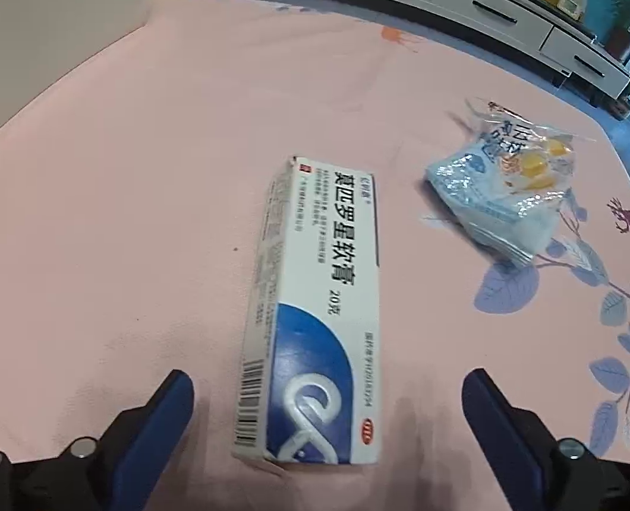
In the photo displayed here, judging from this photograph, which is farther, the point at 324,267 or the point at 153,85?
the point at 153,85

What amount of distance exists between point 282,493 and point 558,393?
0.490 feet

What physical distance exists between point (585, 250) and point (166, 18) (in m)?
0.420

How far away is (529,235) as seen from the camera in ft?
0.553

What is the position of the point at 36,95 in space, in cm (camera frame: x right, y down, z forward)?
(-21.7, -12.8, 20.2)

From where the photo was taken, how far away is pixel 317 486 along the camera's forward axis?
0.385ft

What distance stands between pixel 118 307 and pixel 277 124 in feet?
0.459

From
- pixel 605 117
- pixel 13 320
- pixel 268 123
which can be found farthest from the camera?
pixel 605 117

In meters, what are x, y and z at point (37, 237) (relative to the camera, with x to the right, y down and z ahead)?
(-0.143, -0.011, 0.148)

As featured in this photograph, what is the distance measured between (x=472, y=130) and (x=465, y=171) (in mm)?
96

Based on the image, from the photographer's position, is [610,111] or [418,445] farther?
[610,111]

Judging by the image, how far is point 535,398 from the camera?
5.92 inches

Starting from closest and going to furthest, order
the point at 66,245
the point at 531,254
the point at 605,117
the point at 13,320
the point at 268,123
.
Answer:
the point at 13,320
the point at 66,245
the point at 531,254
the point at 268,123
the point at 605,117

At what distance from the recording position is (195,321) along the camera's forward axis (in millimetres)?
144

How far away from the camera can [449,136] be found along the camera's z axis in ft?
0.797

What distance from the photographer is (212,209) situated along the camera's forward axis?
0.174 m

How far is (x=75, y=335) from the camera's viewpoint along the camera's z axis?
129 mm

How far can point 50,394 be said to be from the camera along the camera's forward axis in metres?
0.114

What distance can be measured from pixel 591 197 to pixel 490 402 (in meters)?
0.276

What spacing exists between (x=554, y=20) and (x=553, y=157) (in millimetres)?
1773

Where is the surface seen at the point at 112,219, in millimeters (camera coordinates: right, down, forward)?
(-100, -19, 161)

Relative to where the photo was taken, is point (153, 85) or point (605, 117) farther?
point (605, 117)

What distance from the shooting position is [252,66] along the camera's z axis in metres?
0.247
